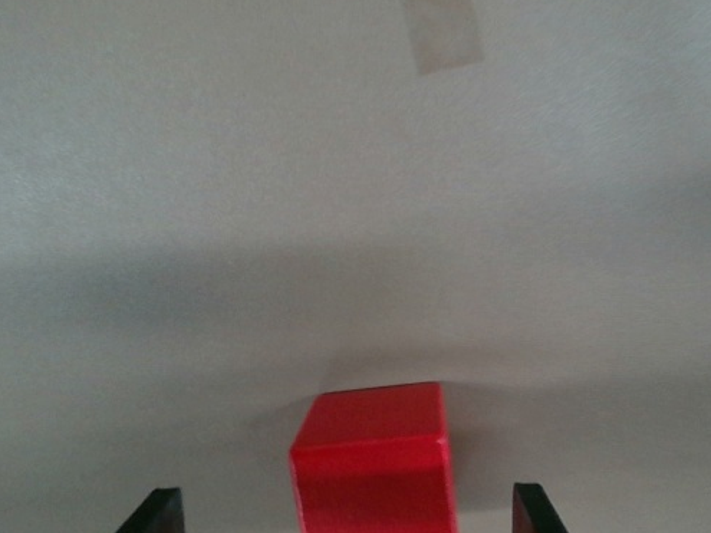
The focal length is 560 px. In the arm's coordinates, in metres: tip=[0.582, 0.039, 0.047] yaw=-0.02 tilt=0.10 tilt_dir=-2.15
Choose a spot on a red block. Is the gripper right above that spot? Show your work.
Red block: pixel (371, 463)
Spot straight below the gripper: (352, 491)
Offset right in the picture: about 0.006 m
Offset up in the picture: about 0.009 m
Picture right, in the arm's axes = (cos(yaw), sin(yaw)) = (cos(-0.02), sin(-0.02)) = (1.000, -0.020)
Picture up, in the arm's axes = (-sin(yaw), cos(yaw)) = (0.020, 1.000)
Move = offset right * picture right + offset up * picture up = 0.006 * (1.000, -0.020) + 0.009 * (0.020, 1.000) = (0.006, 0.009) m
Target = tip + move = (0.582, 0.039) + (0.006, 0.009) = (0.588, 0.048) m
Distance to move = sqrt(0.006^2 + 0.009^2) = 0.011 m
Lined up (within 0.02 m)? 0.011 < 0.02, so yes
